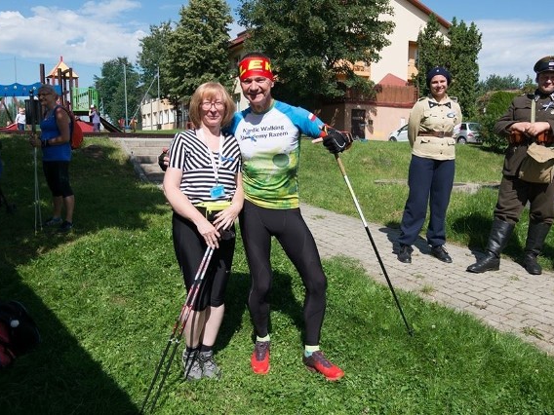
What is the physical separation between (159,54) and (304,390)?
8036cm

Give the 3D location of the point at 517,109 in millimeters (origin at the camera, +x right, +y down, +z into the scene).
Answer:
(2620, -1068, 5365)

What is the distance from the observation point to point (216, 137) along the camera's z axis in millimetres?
3225

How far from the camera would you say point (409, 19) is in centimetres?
3856

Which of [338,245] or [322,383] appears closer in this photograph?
[322,383]

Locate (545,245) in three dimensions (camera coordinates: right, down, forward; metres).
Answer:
(3.43, 0.49, 6.28)

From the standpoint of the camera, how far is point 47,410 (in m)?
3.07

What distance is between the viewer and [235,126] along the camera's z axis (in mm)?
3370

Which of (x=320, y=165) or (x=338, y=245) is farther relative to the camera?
(x=320, y=165)

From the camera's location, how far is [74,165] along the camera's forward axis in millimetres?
12049

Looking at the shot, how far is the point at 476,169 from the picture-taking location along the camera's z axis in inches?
623

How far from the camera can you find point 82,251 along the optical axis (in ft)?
18.8

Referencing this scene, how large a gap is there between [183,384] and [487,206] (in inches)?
232

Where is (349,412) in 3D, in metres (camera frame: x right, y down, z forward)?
(0.45, 1.27, 3.04)

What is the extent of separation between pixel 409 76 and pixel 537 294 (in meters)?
37.3

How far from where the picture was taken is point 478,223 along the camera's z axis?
7.08 m

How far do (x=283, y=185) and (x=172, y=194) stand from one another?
75cm

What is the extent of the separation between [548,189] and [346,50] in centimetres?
2487

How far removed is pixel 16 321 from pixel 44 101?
3.91 meters

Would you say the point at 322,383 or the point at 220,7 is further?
the point at 220,7

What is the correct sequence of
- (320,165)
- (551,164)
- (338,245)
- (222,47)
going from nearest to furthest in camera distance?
(551,164) → (338,245) → (320,165) → (222,47)

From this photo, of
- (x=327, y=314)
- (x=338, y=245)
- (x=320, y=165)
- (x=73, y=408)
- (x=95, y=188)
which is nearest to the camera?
(x=73, y=408)

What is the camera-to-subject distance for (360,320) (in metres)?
4.14
